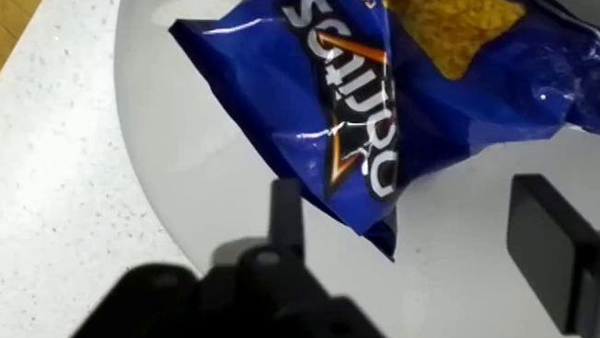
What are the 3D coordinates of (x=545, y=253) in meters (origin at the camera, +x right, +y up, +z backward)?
(0.051, -0.018, -0.142)

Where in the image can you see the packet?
(404, 54)

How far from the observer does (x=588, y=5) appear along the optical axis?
0.249 meters

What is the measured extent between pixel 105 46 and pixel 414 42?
0.199 m

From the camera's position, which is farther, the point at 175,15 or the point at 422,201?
the point at 422,201

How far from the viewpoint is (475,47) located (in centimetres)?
16.6

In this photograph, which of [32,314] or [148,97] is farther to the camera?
[32,314]

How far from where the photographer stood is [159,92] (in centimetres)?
23.5

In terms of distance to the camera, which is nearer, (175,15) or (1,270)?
(175,15)

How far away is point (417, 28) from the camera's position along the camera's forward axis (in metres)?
0.167

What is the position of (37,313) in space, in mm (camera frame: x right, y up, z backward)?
(-158, -87, -403)

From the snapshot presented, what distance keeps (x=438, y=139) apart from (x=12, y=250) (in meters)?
0.302

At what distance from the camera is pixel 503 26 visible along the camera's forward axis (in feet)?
0.539

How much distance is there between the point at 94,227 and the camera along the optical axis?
367 mm

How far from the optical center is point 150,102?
234mm

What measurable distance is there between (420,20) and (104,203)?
242 millimetres

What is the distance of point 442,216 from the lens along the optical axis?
29.9 cm

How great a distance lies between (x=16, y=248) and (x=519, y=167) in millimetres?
280
